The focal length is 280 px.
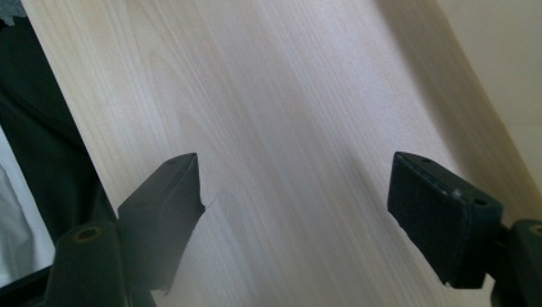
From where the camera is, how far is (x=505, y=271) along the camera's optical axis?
0.06 m

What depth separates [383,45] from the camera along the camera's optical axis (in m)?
0.14

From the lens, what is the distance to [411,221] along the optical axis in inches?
3.43

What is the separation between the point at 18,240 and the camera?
244 mm

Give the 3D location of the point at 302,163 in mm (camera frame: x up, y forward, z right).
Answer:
(-6, 155, 17)

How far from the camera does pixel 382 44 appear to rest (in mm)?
144

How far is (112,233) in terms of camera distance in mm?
64

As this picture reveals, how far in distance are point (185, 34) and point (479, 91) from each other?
16.0cm

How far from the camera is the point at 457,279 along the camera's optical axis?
0.07 meters

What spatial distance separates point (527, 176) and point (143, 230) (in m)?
0.17

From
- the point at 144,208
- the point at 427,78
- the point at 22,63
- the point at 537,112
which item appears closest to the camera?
the point at 144,208

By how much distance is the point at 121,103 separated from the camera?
0.571 ft

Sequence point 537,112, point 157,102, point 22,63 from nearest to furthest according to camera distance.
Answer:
point 537,112
point 157,102
point 22,63

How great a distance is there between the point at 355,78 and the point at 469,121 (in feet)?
0.20

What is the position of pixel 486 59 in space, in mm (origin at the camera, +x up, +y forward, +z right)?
(40, 118, 92)

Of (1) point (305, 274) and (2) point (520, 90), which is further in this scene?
(1) point (305, 274)

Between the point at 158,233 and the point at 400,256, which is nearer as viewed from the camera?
the point at 158,233

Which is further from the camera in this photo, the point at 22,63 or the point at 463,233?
the point at 22,63

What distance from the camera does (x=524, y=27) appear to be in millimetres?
91

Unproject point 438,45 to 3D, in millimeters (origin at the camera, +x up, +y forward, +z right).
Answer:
(54, 139, 84)

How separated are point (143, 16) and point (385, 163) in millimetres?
166

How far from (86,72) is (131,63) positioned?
0.109 ft

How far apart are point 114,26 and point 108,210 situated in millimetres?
183
